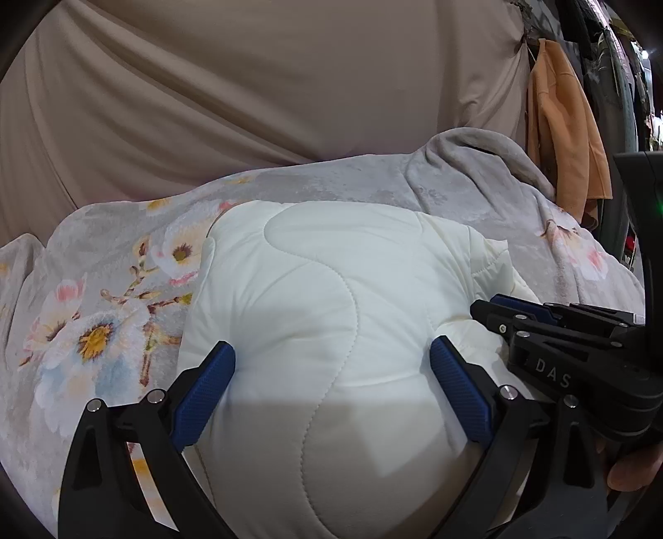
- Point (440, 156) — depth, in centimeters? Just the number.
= 48.1
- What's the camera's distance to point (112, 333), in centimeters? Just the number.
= 21.5
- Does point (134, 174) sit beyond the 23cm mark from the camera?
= Yes.
